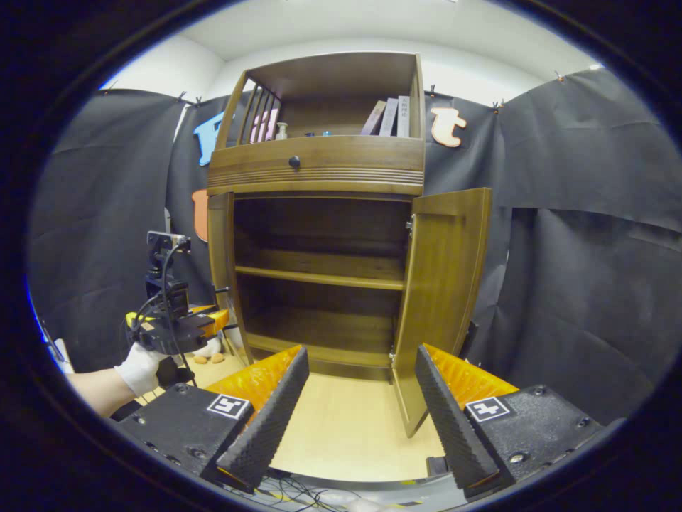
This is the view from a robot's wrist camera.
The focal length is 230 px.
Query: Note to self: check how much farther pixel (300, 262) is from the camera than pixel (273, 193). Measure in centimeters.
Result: 18cm
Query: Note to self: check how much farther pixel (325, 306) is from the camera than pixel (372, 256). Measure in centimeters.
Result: 18cm
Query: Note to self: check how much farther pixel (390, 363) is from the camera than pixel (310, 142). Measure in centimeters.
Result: 12cm
